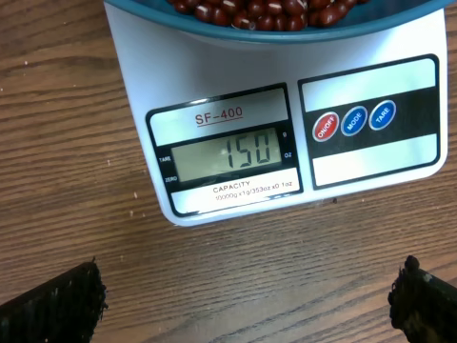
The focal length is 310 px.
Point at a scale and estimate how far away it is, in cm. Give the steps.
Position in the image: (235, 76)
Opposite edges: (133, 113), (448, 113)
Size in the image = 448 - 133 = 315 px
Physical size ~ 15.4 cm
Depth = focal length * physical size / size in the image = 310 * 15.4 / 315 = 15.2 cm
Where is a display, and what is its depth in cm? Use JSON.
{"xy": [226, 153], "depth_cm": 15.3}
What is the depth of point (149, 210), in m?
0.175
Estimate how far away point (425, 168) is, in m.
0.162
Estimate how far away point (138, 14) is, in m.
0.064
